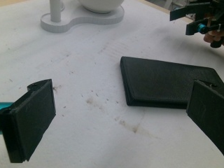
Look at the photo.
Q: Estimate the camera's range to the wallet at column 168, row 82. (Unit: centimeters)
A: 24.2 cm
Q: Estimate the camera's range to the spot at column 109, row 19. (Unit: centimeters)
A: 36.6 cm
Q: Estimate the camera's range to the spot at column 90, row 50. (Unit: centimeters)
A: 28.2 cm
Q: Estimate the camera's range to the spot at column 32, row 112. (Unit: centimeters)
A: 7.3 cm
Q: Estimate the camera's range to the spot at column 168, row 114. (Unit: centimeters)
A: 22.1 cm
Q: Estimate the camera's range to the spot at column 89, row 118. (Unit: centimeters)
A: 18.6 cm
